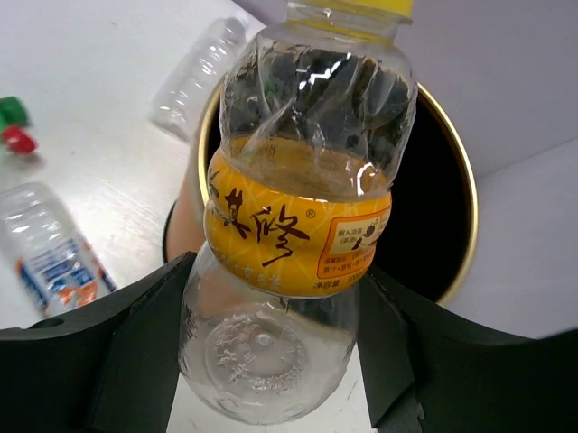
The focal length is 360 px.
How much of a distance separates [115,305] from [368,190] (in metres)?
0.07

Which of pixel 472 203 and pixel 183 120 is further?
pixel 183 120

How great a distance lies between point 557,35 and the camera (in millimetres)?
437

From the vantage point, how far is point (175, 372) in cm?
11.9

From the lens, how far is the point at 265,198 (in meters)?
0.09

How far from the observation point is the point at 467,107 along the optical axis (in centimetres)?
57.1

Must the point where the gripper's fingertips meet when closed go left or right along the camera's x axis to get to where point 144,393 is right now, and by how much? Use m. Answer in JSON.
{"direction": "left", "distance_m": 0.032}

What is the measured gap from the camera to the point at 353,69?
98 mm

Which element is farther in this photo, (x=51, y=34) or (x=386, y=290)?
(x=51, y=34)

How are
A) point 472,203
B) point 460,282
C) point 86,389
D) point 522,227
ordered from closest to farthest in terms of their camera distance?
point 86,389
point 460,282
point 472,203
point 522,227

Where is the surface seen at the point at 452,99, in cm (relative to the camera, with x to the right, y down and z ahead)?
(26.5, -19.9, 56.9)

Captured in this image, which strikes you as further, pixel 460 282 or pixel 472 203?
pixel 472 203

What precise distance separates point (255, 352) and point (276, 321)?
0.01m

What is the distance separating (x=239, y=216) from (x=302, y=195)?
1.8 centimetres

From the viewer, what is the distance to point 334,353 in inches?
4.97

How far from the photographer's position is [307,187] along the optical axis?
94 millimetres

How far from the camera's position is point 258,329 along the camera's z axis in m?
0.12

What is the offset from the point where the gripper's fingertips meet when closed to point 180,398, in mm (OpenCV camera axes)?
(-118, 185, 251)

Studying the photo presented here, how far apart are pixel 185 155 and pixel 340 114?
41.2 cm

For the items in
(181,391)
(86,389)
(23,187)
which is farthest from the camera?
(181,391)

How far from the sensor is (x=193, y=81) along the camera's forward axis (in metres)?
0.51

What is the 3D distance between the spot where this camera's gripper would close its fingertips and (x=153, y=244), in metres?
0.33

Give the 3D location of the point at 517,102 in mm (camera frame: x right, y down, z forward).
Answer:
(344, -181, 528)

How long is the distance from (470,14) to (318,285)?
20.25 inches

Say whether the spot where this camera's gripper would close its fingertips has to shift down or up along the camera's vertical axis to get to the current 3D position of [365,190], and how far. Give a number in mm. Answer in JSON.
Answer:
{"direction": "up", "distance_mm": 25}

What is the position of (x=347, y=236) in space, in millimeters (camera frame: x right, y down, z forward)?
(16, 4, 95)

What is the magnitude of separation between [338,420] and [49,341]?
48.2cm
